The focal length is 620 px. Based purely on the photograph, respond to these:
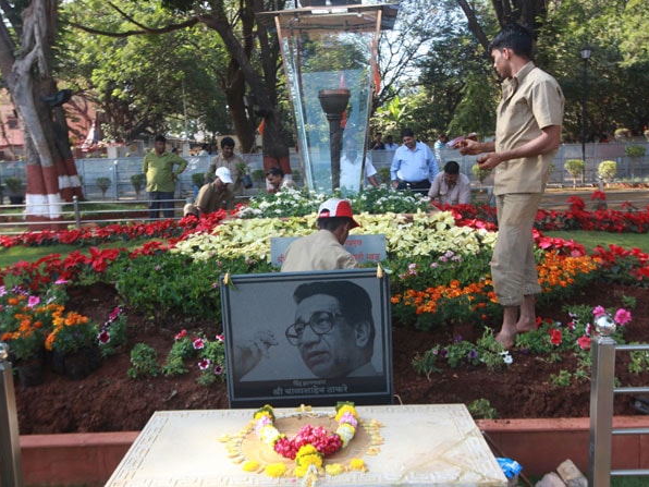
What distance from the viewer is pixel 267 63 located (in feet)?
59.4

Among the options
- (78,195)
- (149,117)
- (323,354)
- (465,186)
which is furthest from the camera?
(149,117)

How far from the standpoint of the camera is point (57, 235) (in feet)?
34.3

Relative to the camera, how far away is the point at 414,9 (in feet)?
94.5

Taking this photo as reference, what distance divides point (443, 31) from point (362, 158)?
20.9 metres

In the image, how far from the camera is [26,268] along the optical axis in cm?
567

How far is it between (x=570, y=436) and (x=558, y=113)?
1851 mm

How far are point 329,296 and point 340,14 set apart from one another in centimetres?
714

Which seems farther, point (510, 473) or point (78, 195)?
point (78, 195)

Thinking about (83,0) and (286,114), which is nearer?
(83,0)

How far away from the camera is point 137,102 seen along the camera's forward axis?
1330 inches

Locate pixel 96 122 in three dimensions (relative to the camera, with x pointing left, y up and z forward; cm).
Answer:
(1591, 843, 4315)

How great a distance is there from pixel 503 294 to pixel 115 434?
8.23 feet

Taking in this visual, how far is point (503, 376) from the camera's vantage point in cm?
398

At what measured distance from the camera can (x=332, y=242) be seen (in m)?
3.80

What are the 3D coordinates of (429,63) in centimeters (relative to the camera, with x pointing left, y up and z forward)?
(-504, 862, 3004)

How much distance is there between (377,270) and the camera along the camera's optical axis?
3.32 m

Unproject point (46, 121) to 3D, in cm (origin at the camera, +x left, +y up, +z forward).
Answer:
(566, 248, 1256)

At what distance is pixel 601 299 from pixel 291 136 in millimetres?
29639

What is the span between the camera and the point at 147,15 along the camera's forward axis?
73.7 ft

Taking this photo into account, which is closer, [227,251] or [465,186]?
[227,251]

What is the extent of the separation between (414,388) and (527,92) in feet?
6.39

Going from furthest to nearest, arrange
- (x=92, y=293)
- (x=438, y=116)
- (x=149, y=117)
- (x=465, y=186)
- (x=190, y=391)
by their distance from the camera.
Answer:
(x=149, y=117) > (x=438, y=116) > (x=465, y=186) > (x=92, y=293) > (x=190, y=391)
